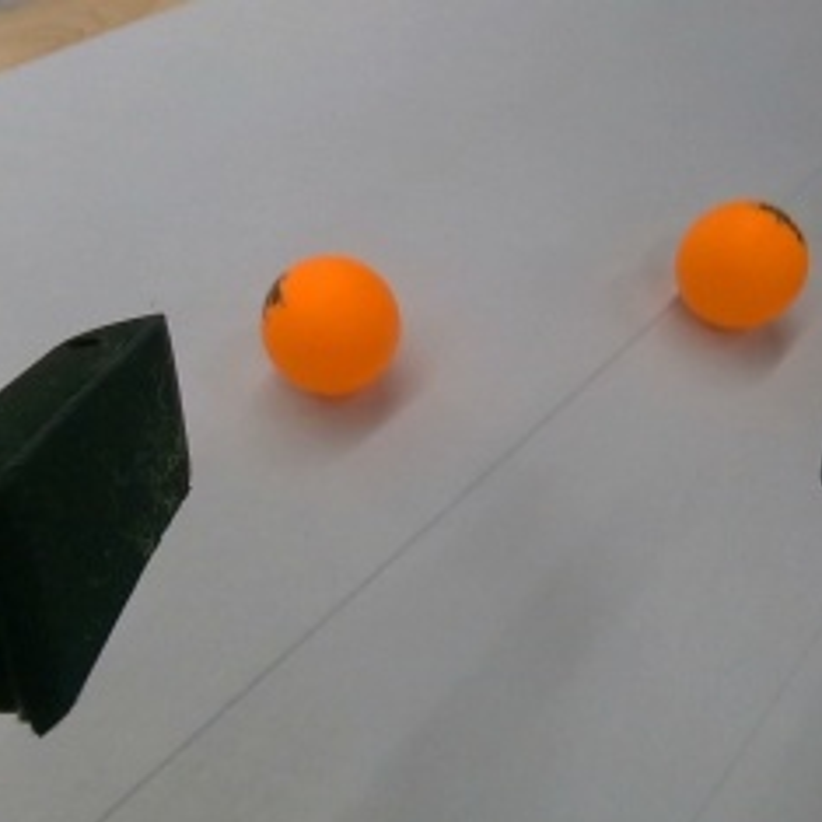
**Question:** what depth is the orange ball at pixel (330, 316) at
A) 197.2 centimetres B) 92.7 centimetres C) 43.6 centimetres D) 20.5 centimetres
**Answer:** D)

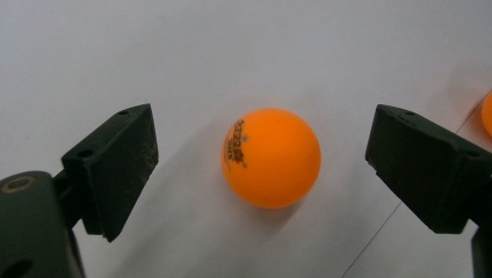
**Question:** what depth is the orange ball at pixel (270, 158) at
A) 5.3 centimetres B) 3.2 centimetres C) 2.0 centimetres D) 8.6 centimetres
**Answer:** D)

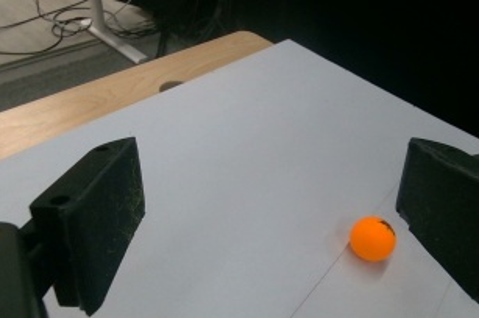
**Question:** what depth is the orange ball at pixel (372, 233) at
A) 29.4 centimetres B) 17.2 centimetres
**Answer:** A)

